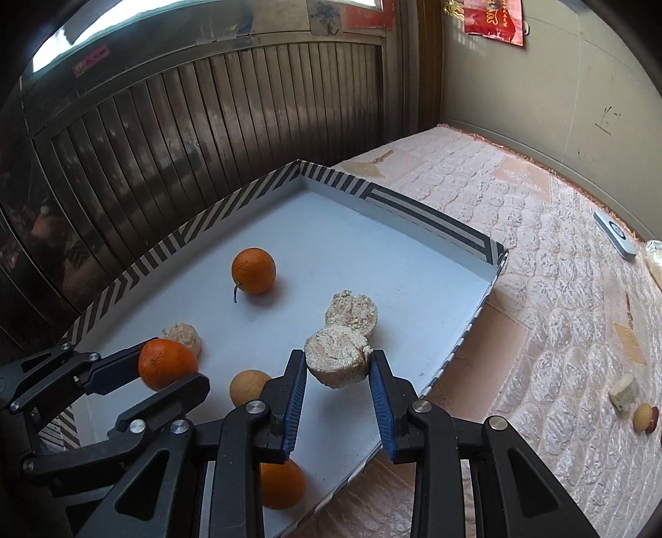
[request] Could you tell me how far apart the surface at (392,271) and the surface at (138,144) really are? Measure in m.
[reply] 0.320 meters
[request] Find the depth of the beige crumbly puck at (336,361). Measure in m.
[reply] 0.111 meters
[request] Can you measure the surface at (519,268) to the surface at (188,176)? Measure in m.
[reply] 0.397 meters
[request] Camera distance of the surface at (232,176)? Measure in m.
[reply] 0.332 meters
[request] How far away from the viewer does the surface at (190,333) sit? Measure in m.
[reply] 0.149 meters
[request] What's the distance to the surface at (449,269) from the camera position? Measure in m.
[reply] 0.182 meters
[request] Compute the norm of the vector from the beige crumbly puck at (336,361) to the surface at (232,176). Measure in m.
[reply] 0.337 meters
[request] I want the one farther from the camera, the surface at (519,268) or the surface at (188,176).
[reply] the surface at (188,176)
